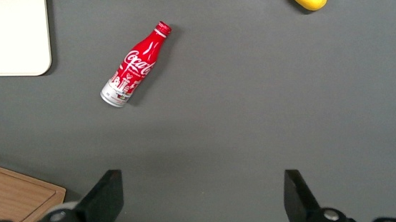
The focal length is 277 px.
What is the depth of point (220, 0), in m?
0.557
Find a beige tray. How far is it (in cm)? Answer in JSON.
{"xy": [15, 7], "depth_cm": 55.8}
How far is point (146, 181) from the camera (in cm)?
61.7
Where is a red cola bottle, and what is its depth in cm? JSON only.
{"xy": [135, 63], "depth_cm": 52.7}
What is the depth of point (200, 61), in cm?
57.5
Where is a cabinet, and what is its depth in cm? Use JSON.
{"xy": [18, 195], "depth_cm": 56.2}
